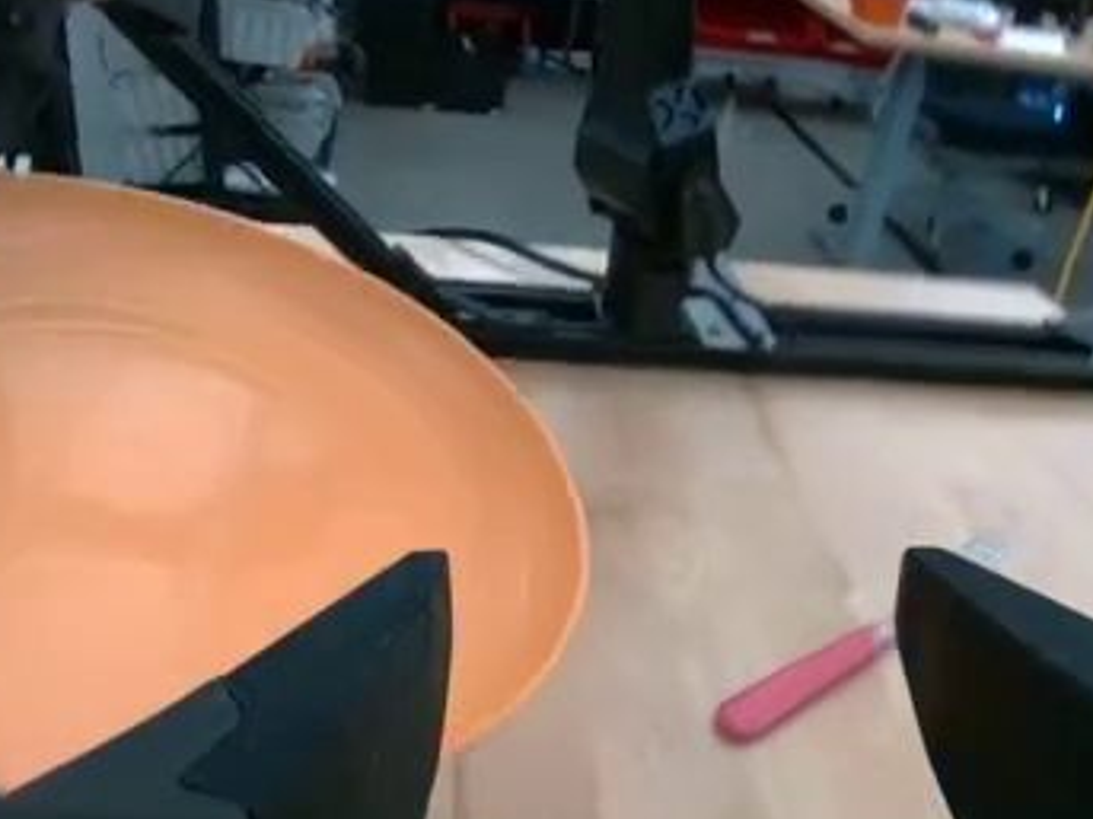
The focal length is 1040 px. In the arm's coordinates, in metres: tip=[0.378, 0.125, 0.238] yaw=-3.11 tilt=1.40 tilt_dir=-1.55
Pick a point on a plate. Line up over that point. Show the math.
Plate: pixel (62, 508)
Where the gripper would land: below the image
Error right in the image ≈ -0.149 m
Error up in the image ≈ 0.160 m
Image right, in the arm's axes = (cos(yaw), sin(yaw)) = (cos(-3.11), sin(-3.11)) = (-1.000, -0.032)
Image up, in the arm's axes = (-sin(yaw), cos(yaw)) = (0.032, -1.000)
Move = error right × image right + error up × image up = -0.149 × (-1.000, -0.032) + 0.160 × (0.032, -1.000) = (0.154, -0.155) m
Goal = tip + move = (0.378, 0.125) + (0.154, -0.155) = (0.532, -0.030) m
Distance to move = √(0.154² + (-0.155)²) = 0.218 m
Already lined up (within 0.02 m)? 0.218 ≥ 0.02, so no
